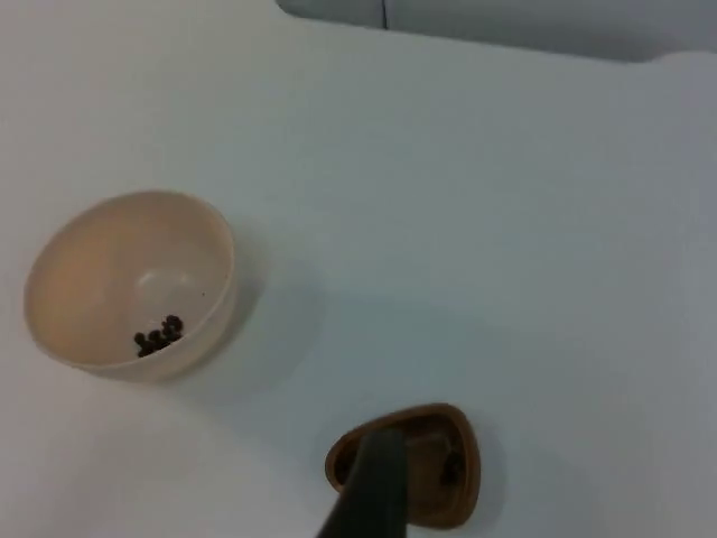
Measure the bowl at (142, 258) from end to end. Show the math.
Physical span ≈ 14.5 cm
Opposite edges: (26, 286), (236, 286)
Span in the image = 236 - 26 = 210 px
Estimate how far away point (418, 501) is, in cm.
41.4
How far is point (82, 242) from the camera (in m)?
0.501
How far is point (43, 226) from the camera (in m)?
0.597
